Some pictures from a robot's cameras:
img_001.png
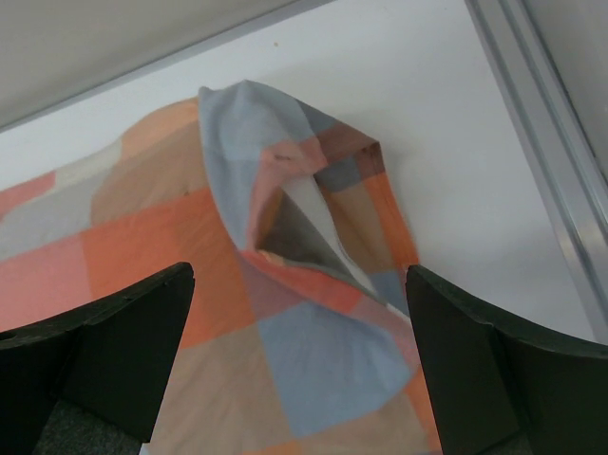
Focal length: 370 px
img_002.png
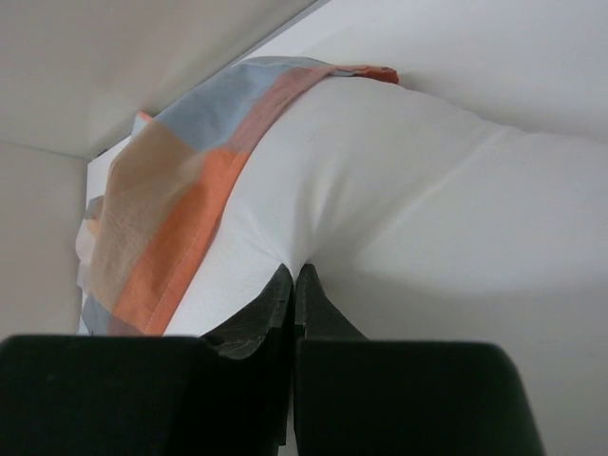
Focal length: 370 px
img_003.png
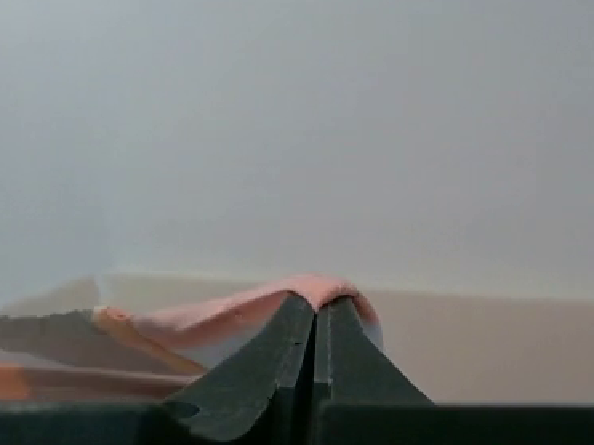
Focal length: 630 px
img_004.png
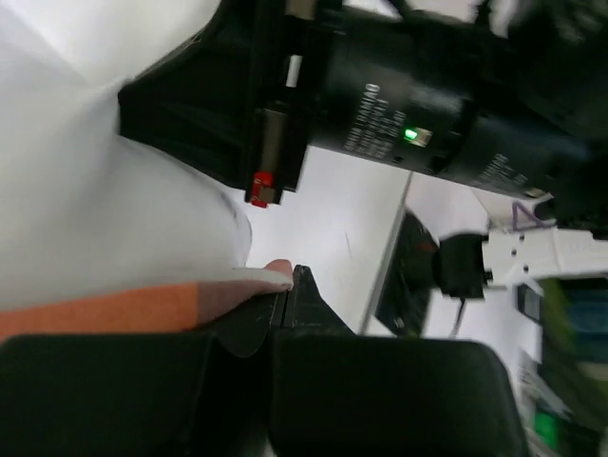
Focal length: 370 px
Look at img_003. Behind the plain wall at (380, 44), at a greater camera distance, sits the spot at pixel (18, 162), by 22 cm.
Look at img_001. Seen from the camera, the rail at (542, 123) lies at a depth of 40 cm.
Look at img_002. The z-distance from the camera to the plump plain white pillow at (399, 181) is 18 cm.
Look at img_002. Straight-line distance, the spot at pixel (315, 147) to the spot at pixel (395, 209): 5 cm.
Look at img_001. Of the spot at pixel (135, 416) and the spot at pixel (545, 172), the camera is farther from the spot at pixel (545, 172).
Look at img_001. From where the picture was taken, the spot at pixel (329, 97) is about 46 cm away.
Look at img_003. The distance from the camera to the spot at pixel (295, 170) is 67 cm.
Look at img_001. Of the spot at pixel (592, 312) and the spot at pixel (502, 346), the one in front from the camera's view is the spot at pixel (502, 346).
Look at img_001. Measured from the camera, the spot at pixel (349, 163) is 40 cm away.
